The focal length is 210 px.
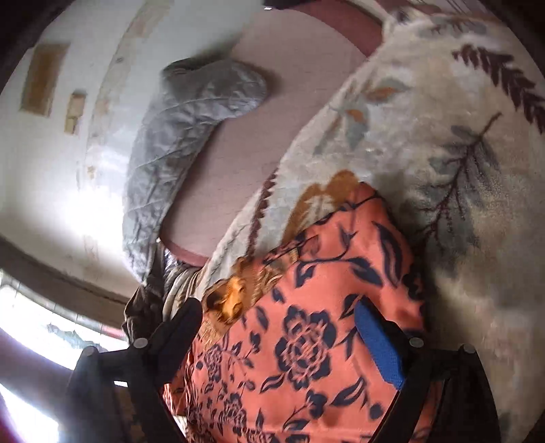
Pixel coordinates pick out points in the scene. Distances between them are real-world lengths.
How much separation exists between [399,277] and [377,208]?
0.051 m

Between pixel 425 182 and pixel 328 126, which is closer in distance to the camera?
pixel 425 182

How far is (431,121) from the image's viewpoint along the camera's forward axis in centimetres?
12.1

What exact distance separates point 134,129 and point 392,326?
780 millimetres

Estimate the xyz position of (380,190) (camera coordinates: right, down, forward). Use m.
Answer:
(0.089, -0.041, 0.158)

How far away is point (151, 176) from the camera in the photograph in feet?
1.163

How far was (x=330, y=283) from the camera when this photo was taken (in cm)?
15.3

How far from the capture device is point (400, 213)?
0.448ft

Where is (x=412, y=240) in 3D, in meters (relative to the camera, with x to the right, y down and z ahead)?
(0.094, 0.001, 0.122)

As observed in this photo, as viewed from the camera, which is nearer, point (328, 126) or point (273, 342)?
point (273, 342)

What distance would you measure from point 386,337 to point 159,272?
2.545 ft

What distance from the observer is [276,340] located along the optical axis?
18.6 cm

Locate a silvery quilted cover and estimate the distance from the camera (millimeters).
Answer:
[170,143], 315 millimeters

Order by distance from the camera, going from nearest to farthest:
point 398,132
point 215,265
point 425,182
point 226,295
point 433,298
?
1. point 433,298
2. point 425,182
3. point 398,132
4. point 226,295
5. point 215,265

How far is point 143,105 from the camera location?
0.454m

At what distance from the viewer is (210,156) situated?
0.380m

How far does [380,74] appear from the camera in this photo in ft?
0.617

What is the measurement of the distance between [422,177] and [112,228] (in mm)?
1144
